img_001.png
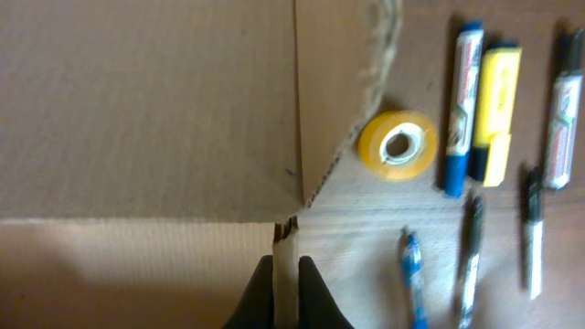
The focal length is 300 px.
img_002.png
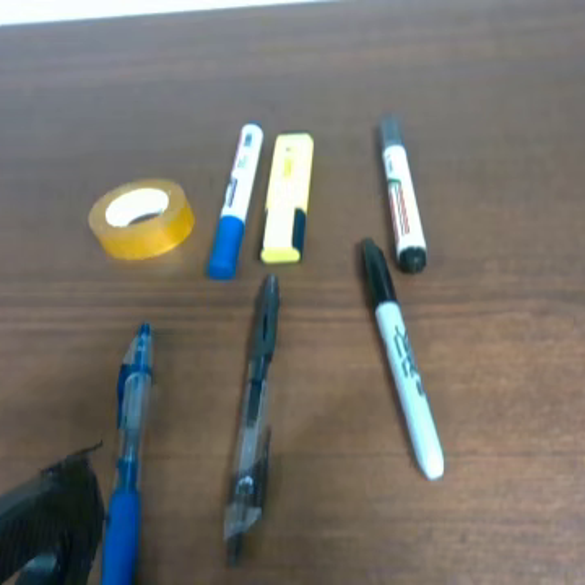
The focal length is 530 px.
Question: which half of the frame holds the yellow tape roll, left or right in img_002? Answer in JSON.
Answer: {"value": "left"}

